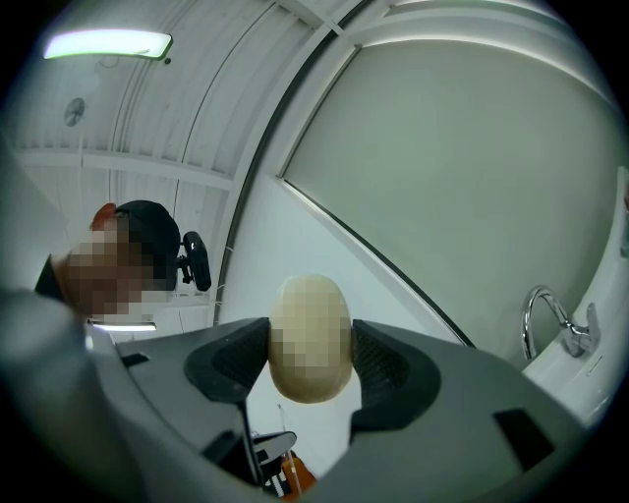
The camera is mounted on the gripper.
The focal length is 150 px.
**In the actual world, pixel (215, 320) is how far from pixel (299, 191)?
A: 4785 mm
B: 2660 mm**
B

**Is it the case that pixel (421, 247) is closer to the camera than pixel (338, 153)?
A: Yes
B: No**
A

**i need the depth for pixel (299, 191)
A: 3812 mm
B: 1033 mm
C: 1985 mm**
B

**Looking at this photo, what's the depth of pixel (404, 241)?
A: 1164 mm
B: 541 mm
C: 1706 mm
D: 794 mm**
B

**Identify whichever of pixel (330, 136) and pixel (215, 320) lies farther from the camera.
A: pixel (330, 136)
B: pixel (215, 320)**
B

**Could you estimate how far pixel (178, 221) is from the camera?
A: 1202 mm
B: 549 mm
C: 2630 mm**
A

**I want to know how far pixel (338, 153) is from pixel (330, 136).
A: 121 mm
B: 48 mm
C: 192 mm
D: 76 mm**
C

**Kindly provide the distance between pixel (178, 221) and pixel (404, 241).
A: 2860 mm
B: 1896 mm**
B

